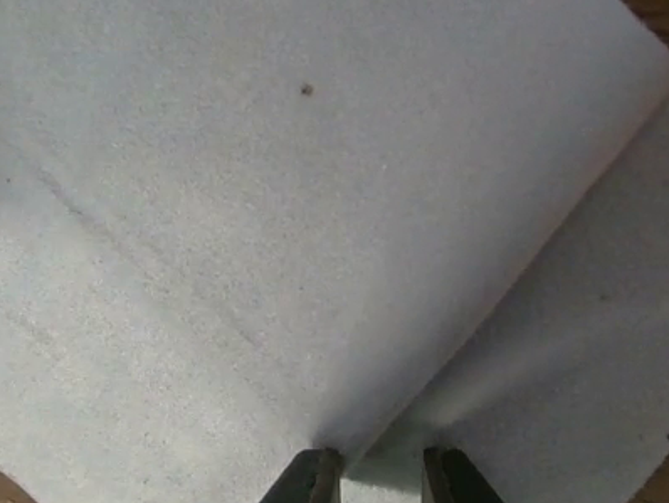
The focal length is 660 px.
From where the camera stands, is the spot at pixel x=98, y=473 or the spot at pixel x=210, y=204 closer? Reply in plain English.
The spot at pixel x=210, y=204.
how far apart the spot at pixel x=79, y=290 and the spot at pixel x=57, y=481
Reply in plain English.
It's about 1.8 inches.
distance from camera to the spot at pixel x=101, y=184? Reply in plain English.
The depth is 3.9 inches.
From the spot at pixel x=101, y=184, how far is the spot at pixel x=453, y=147? Reply in plain English.
The distance is about 2.1 inches.
Next, the distance between the spot at pixel x=210, y=204 and the spot at pixel x=98, y=473. Reply in plain English.
It's about 2.5 inches.
Give me the range from the camera to the spot at pixel x=79, y=290. Reply in plain English.
It's 4.3 inches away.
So how far away from us is the spot at pixel x=57, y=481 in this picture? Reply in plain English.
5.1 inches or so.
